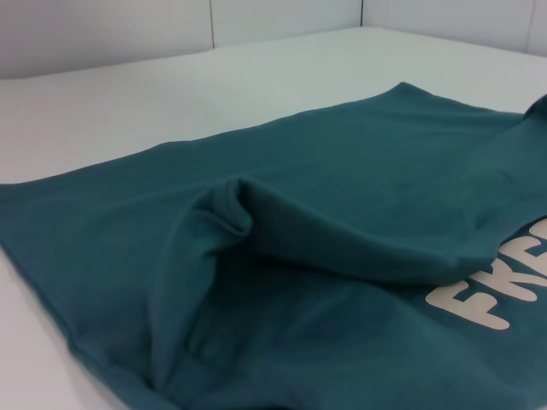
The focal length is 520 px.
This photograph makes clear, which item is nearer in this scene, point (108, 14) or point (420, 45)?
point (108, 14)

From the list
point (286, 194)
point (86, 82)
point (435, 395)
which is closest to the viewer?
point (435, 395)

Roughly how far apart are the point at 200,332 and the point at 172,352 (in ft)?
0.07

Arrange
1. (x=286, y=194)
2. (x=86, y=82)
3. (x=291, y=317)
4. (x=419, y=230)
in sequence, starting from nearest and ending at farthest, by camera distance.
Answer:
(x=291, y=317) < (x=419, y=230) < (x=286, y=194) < (x=86, y=82)

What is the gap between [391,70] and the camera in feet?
2.70

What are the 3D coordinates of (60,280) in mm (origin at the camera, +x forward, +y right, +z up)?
(331, -131, -46)

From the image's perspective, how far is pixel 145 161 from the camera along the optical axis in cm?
50.8

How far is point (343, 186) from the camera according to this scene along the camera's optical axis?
44.7cm

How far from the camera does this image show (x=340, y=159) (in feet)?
1.65

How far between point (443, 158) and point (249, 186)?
292mm

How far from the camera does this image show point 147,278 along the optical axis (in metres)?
0.33

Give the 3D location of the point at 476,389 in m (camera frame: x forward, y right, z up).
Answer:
(0.245, 0.097, -0.085)

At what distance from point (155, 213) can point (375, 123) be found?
0.972ft

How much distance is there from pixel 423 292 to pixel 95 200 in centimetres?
27.1

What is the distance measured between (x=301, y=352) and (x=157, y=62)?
2.440ft

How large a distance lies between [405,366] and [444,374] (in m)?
0.02

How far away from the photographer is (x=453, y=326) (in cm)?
28.4

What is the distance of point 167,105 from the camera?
2.227 feet

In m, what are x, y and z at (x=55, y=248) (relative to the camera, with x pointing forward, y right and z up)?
(0.367, -0.148, -0.028)

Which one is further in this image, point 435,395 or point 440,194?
point 440,194

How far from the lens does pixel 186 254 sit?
26.9 centimetres

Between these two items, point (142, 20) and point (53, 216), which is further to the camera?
point (142, 20)

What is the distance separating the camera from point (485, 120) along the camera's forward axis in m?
0.59
